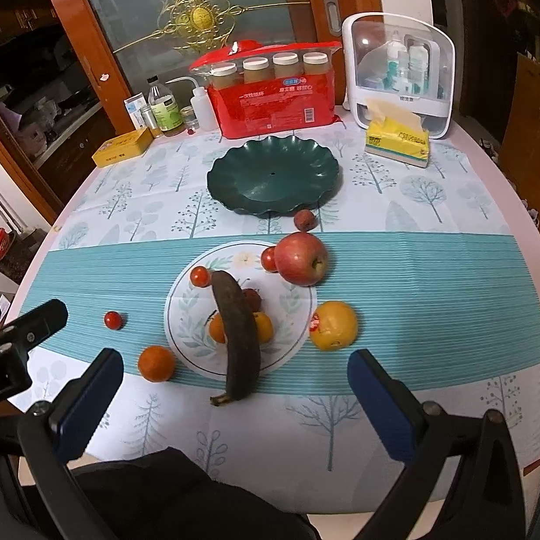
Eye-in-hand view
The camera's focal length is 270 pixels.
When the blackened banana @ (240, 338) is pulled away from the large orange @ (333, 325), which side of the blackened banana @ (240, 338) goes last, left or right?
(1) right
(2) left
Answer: (1)
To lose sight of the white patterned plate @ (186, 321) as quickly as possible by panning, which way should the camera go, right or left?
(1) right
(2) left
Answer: (1)
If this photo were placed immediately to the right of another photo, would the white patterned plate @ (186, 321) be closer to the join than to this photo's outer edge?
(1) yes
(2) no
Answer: (1)
